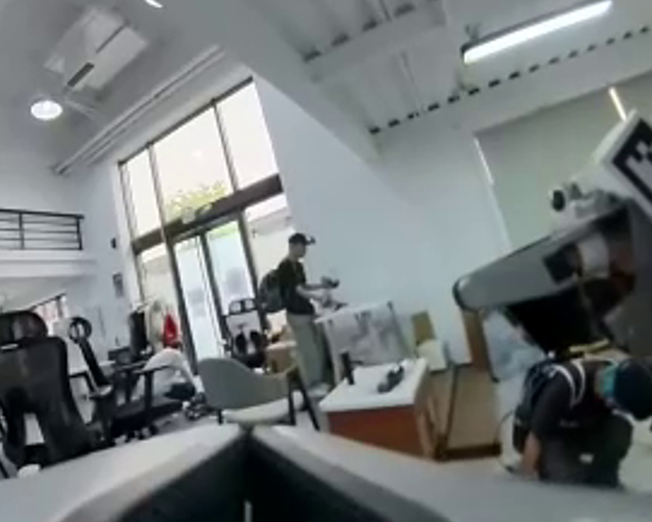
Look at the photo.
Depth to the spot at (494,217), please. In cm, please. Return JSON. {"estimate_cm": 405.8}
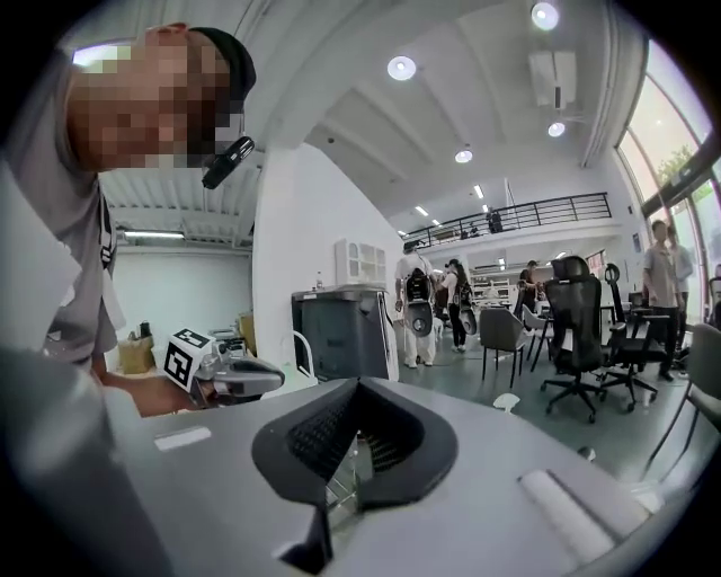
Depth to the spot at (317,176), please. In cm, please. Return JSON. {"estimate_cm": 240.6}
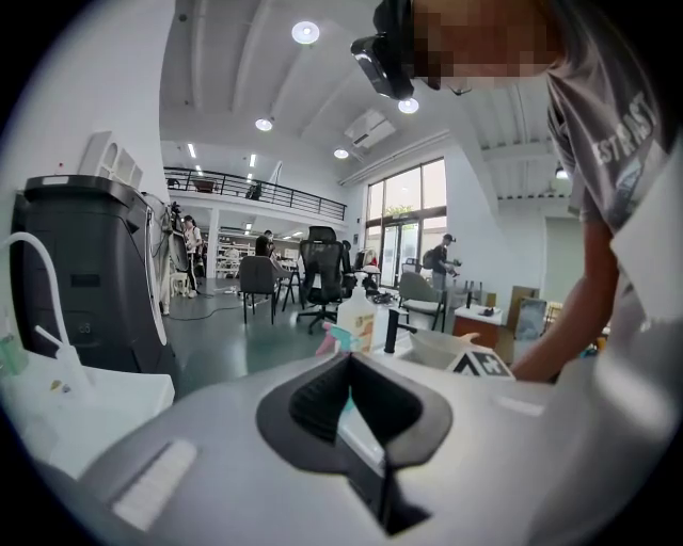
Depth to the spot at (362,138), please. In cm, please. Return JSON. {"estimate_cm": 398.2}
